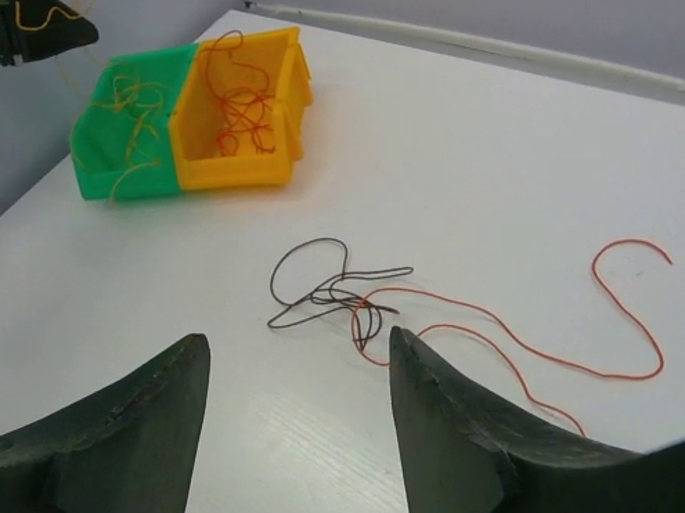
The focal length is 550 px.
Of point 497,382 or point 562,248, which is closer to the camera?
point 497,382

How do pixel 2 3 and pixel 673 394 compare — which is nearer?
pixel 673 394

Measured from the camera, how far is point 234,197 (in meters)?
0.576

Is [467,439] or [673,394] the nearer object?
[467,439]

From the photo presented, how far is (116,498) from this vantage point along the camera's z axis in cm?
7.8

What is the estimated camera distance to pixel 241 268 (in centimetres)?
51.4

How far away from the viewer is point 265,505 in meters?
0.379

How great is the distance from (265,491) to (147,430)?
32.5 cm

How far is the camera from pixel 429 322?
1.446ft

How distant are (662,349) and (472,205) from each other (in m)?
0.192

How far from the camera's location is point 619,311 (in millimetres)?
413

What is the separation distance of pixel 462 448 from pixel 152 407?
54 millimetres

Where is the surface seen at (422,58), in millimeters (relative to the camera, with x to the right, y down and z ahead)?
(93, -230, 646)

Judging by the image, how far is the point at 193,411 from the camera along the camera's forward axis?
4.90 inches

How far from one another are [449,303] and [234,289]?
19.4 cm

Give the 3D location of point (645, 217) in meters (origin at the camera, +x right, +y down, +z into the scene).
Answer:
(0.248, -0.032, 0.457)

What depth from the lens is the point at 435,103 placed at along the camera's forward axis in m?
0.597
